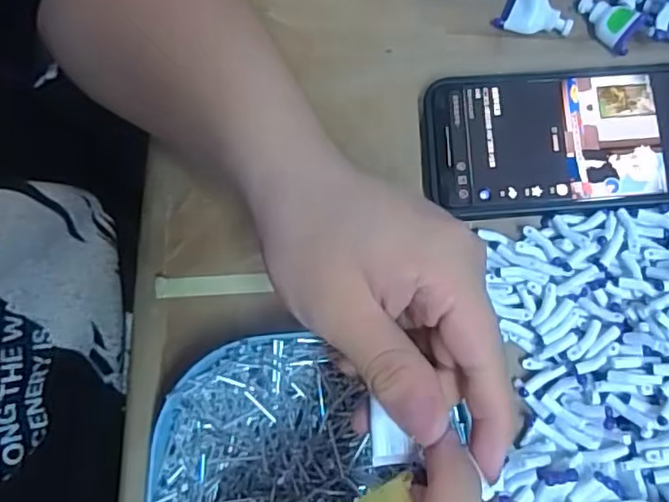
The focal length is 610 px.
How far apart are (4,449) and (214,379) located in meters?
0.099

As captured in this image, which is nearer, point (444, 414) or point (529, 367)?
point (444, 414)

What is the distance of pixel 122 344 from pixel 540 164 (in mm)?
252

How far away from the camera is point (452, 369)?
220 millimetres

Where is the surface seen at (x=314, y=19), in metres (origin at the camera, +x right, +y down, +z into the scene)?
(-0.010, -0.134, 0.350)

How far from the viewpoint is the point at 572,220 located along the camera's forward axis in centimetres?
30.5

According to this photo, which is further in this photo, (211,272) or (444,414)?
(211,272)

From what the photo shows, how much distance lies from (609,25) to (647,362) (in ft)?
0.596

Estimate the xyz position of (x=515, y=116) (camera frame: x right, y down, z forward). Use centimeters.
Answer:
(9.8, -7.2, 31.5)

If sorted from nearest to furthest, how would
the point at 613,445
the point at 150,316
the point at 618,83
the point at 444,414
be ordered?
1. the point at 444,414
2. the point at 613,445
3. the point at 618,83
4. the point at 150,316

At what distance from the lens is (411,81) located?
33.4 centimetres

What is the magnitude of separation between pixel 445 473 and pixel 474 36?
244 millimetres

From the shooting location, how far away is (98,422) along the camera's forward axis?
39.3 cm

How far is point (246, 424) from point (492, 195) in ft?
0.530

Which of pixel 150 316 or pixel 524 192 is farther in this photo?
pixel 150 316

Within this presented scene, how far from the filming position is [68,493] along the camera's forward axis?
0.377m

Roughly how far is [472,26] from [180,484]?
0.903 ft

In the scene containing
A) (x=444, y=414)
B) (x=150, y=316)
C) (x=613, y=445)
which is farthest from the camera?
(x=150, y=316)

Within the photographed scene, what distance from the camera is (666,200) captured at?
0.294 m

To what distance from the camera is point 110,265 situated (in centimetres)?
36.5

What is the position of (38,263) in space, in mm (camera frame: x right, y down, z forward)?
(-141, 4, 331)

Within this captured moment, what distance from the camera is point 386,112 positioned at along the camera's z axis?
34.1cm

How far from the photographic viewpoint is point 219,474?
0.296 meters
